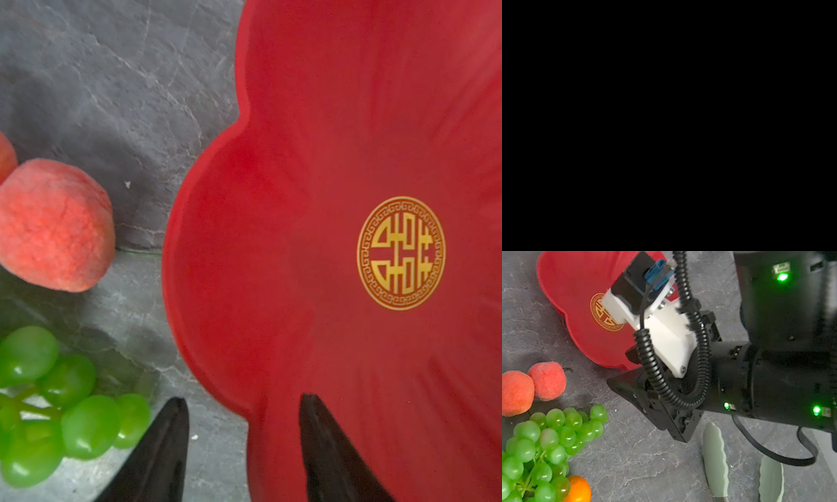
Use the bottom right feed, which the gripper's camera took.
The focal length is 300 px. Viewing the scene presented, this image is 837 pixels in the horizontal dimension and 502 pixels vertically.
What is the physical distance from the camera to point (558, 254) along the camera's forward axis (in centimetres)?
37.7

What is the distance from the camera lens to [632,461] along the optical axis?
1.206 feet

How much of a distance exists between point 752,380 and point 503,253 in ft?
1.056

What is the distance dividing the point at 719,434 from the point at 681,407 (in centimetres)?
21.6

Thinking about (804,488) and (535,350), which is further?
(804,488)

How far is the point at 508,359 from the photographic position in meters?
0.298

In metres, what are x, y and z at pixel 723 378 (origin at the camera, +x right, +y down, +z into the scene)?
(0.037, 0.002, 0.249)

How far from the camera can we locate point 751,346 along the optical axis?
0.823 ft

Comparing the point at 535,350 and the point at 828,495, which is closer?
the point at 535,350

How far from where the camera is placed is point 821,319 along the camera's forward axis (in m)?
0.194

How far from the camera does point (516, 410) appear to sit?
0.257m

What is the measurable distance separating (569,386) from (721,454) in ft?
0.727

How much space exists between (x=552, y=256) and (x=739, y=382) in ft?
0.877

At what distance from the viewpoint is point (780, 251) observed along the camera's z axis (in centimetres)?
18.0

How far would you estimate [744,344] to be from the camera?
0.257 metres

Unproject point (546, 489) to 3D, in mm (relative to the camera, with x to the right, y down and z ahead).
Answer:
(-103, 90, 235)

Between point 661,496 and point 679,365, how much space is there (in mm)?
189

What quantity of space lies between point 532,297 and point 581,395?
0.134m

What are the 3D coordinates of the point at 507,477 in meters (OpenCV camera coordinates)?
(-0.130, 0.077, 0.215)

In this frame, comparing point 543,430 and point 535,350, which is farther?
point 535,350

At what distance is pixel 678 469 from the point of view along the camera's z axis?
417 millimetres

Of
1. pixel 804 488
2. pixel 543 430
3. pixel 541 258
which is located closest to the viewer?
pixel 543 430

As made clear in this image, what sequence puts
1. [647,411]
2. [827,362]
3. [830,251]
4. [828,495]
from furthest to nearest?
1. [828,495]
2. [647,411]
3. [827,362]
4. [830,251]
